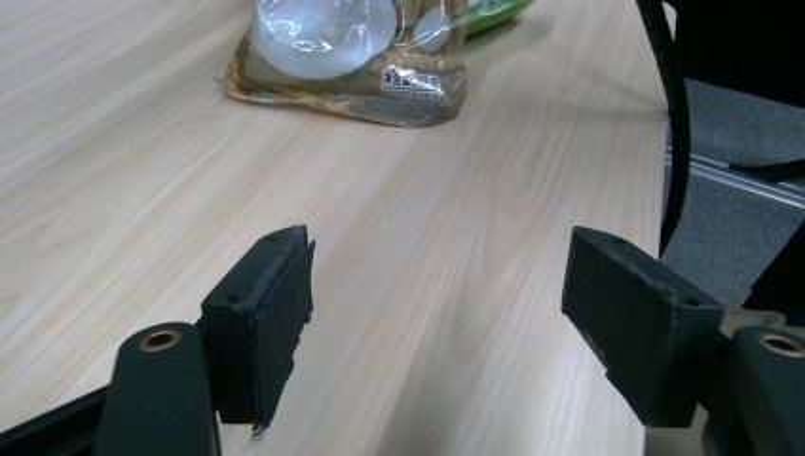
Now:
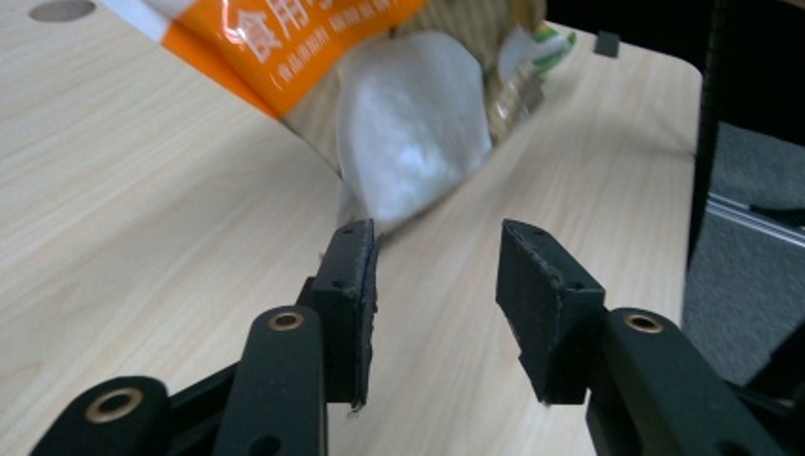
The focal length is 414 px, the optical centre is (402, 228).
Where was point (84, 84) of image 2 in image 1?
[46, 38]
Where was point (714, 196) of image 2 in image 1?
[695, 157]
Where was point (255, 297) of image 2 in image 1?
[236, 226]
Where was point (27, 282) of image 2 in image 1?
out of view
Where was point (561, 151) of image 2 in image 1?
[538, 84]
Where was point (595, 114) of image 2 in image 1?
[571, 51]
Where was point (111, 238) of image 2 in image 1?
[85, 179]
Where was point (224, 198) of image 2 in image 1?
[200, 138]
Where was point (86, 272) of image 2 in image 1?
[61, 211]
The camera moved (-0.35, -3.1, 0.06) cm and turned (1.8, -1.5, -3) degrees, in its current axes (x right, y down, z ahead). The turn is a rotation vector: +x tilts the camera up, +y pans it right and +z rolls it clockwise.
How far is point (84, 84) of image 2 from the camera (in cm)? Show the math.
Match in image 1: (46, 38)
Lens distortion: small
Without the rotation = (46, 38) rotated by (-1.8, 1.5, 3) degrees = (79, 40)
Parallax in y = 40 - 84 = -44 px
Pixels from centre = 40 - 228 = -188 px
Depth = (focal length * move down - pixels from centre * move ahead) / parallax = (414 * (-3.1) - (-188) * 0.06) / (-44) = (-1283.4 - (-11.28)) / (-44) = -1272.12 / (-44) = 28.9 cm
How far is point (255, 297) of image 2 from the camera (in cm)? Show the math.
Match in image 1: (236, 226)
Lens distortion: small
Without the rotation = (236, 226) rotated by (-1.8, 1.5, 3) degrees = (248, 231)
Parallax in y = 231 - 297 = -66 px
Pixels from centre = 231 - 228 = 3 px
Depth = (focal length * move down - pixels from centre * move ahead) / parallax = (414 * (-3.1) - 3 * 0.06) / (-66) = (-1283.4 - 0.18) / (-66) = -1283.58 / (-66) = 19.4 cm
